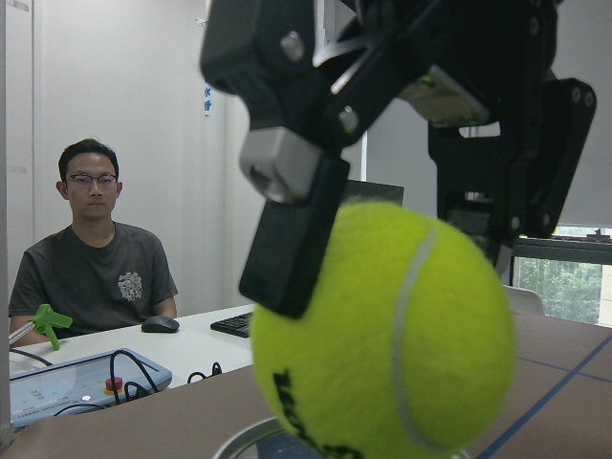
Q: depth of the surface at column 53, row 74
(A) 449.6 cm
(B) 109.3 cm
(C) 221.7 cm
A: C
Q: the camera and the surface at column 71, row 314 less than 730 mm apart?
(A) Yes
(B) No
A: B
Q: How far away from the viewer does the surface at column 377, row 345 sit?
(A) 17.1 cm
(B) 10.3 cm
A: B
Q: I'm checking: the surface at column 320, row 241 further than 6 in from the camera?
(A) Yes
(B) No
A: B
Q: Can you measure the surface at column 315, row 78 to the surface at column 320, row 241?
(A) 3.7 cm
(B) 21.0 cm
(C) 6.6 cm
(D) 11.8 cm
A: A
